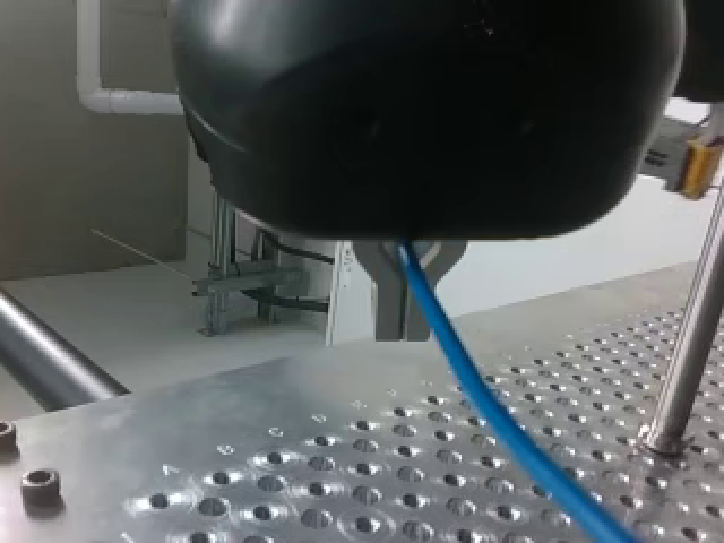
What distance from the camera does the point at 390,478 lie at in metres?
0.21

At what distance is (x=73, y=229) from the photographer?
240.3 cm

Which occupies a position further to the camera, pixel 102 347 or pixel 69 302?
pixel 69 302

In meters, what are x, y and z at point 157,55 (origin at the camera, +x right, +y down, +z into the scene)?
(-0.677, -0.714, 2.295)

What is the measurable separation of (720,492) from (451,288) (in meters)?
1.29

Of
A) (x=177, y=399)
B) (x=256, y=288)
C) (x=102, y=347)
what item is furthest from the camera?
(x=256, y=288)

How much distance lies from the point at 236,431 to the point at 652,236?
108.6cm

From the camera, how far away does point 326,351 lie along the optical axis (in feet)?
1.00

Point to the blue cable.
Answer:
(480, 392)

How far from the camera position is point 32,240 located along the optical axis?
2313 millimetres

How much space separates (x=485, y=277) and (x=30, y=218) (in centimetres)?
161.6

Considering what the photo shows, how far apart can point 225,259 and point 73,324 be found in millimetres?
482

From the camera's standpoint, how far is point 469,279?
147.9 cm

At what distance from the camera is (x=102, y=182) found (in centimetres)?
243.1

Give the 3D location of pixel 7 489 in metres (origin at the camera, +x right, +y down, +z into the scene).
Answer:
(-0.094, 0.058, 0.181)

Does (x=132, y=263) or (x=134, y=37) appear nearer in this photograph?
(x=134, y=37)

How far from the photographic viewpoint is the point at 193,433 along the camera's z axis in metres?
0.22

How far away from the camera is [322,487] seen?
20.3 centimetres
